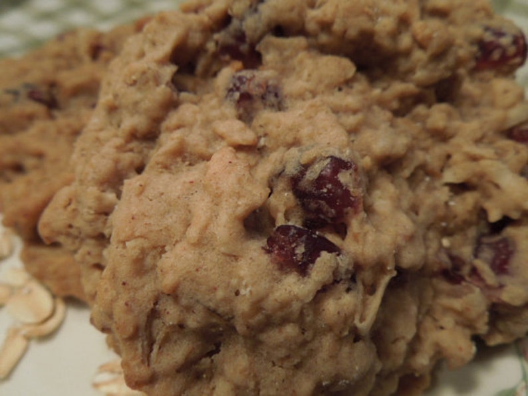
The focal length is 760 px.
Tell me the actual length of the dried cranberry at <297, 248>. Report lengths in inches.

~0.5 inches

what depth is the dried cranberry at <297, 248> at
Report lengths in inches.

~4.7 inches

